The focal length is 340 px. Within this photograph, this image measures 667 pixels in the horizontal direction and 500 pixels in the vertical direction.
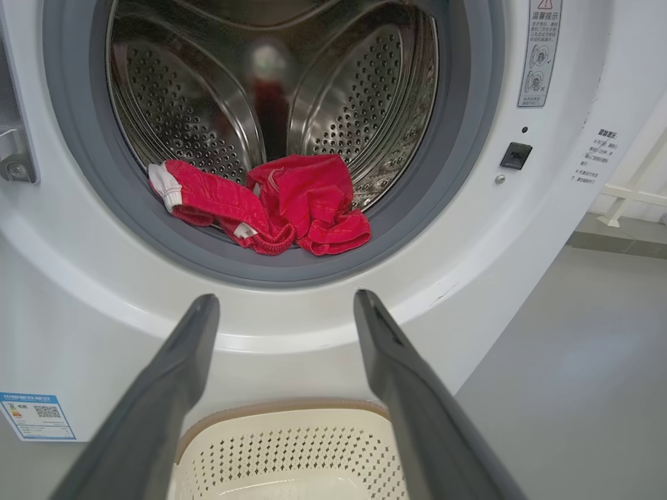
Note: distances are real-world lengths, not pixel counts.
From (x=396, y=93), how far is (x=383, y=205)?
0.292 metres

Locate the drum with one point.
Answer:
(186, 104)

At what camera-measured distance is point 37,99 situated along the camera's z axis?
0.619ft

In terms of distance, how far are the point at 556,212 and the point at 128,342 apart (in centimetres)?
40.9

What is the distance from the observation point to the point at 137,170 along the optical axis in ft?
0.891

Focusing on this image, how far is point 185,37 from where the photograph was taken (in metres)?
0.425

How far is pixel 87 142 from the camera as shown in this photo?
0.212m

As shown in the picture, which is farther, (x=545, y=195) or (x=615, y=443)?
(x=615, y=443)

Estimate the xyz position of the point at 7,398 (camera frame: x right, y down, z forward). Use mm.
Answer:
(-350, 162, 323)

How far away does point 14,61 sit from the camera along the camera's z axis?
0.174 metres

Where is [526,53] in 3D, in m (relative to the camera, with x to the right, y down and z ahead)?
(0.136, -0.139, 0.246)

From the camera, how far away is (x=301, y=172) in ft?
1.202

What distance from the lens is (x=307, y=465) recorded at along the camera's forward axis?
1.500 feet

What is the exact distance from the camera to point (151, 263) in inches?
11.06

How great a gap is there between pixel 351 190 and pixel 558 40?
0.687 ft

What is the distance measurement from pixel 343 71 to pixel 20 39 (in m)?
0.414

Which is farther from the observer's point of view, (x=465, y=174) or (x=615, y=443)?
(x=615, y=443)
